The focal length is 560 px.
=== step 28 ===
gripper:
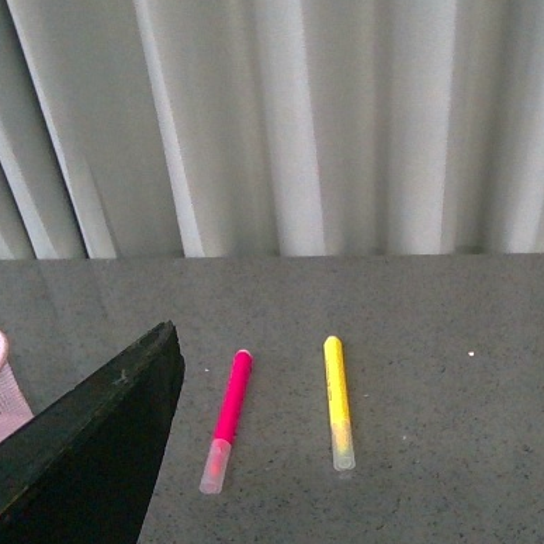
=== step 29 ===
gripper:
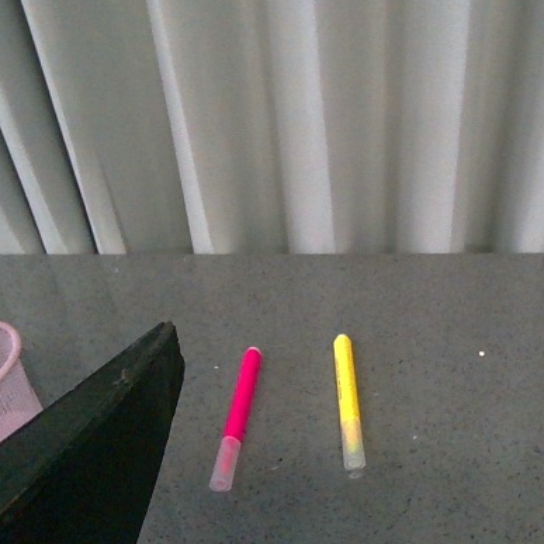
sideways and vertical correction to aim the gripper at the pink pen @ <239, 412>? left 0.101m, then down 0.285m
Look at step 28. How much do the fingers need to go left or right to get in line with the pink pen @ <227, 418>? left 0.110m
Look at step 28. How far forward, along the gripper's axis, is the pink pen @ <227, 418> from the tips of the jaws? 0.224m
